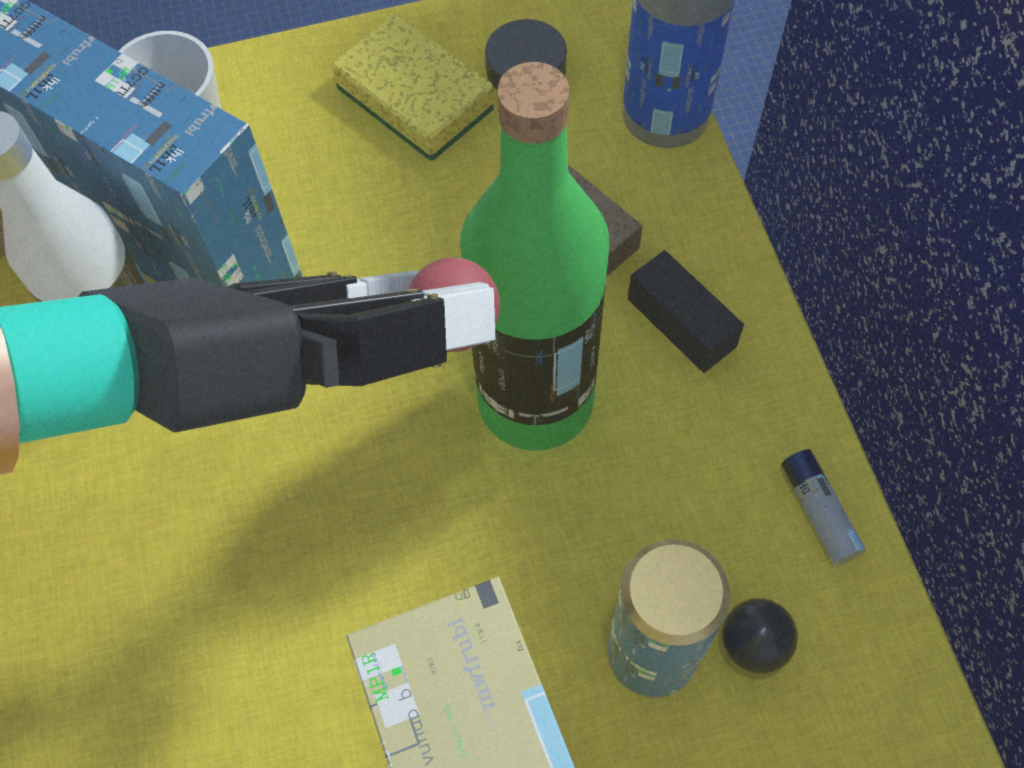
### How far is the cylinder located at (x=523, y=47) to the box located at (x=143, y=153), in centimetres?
around 32.7 cm

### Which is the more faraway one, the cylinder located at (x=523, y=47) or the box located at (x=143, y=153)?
the cylinder

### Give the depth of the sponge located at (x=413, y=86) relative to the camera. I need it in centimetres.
around 83.8 cm

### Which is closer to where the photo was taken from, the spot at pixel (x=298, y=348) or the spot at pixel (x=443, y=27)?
the spot at pixel (x=298, y=348)

